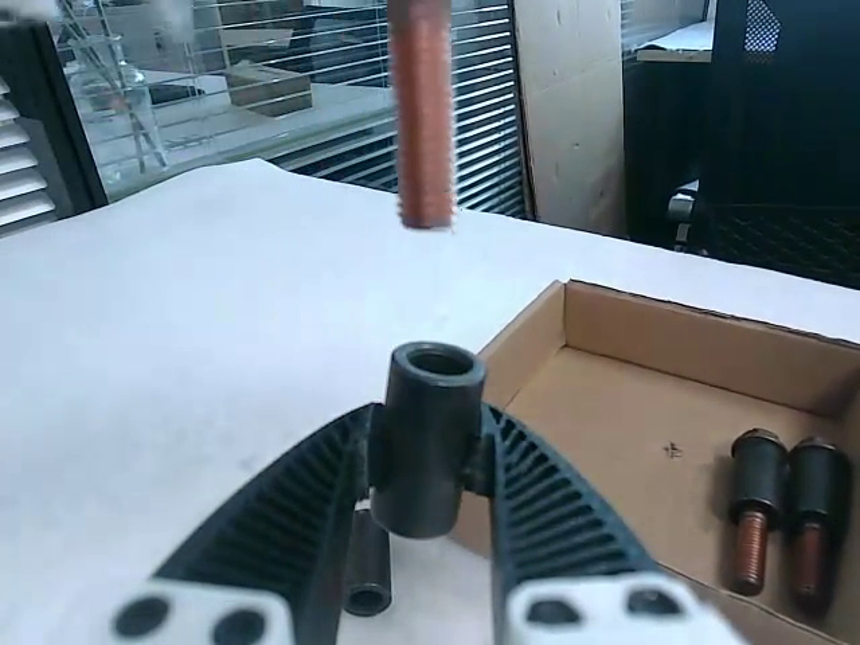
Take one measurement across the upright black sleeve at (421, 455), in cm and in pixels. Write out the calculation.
Real size: about 4.1 cm
Edge pixels: (404, 537), (445, 344)
Apparent size = sqrt((445 - 404)^2 + (537 - 344)^2) = 197 px
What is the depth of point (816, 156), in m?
0.65
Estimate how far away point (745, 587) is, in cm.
20.7
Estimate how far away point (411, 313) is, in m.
0.39
